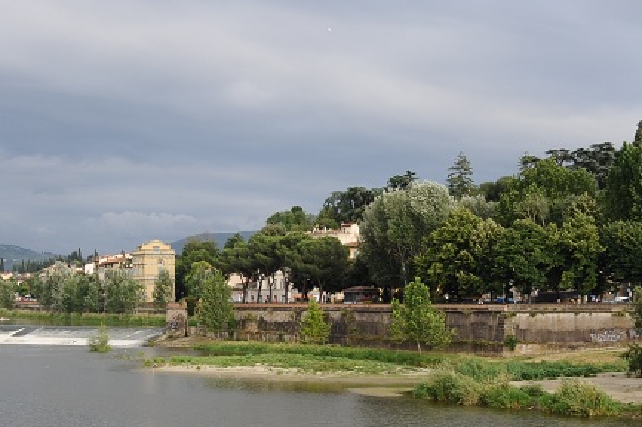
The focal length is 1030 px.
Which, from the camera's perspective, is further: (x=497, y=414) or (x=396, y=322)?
(x=396, y=322)

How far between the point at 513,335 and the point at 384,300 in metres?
20.1

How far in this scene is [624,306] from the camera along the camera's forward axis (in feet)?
201

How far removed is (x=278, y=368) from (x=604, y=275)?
72.2 feet

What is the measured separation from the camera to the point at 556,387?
42.9 metres

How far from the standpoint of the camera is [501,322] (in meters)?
59.6

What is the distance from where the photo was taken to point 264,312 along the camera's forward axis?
7892 centimetres

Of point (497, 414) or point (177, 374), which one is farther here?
point (177, 374)

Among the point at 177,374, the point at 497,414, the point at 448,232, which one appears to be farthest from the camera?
the point at 448,232

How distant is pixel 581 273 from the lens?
2517 inches

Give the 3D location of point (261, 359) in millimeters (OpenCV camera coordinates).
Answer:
(-3483, 8536, 60040)

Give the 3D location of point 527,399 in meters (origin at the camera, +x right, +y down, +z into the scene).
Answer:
(7.47, 6.86, 38.98)

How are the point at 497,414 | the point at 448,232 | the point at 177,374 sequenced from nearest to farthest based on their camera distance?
the point at 497,414 → the point at 177,374 → the point at 448,232

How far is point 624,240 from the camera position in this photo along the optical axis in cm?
6398

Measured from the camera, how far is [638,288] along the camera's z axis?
53.6 m

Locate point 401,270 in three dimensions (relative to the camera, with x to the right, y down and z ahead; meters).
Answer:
(5.44, 4.03, 73.20)

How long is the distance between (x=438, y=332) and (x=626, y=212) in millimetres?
19256

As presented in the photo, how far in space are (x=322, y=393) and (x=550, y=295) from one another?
30753 mm

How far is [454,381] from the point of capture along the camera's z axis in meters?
41.5

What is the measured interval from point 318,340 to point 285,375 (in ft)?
52.3

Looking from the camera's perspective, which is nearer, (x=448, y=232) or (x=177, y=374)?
(x=177, y=374)

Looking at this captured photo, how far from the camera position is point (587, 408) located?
1449 inches

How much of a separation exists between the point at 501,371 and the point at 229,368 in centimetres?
1631
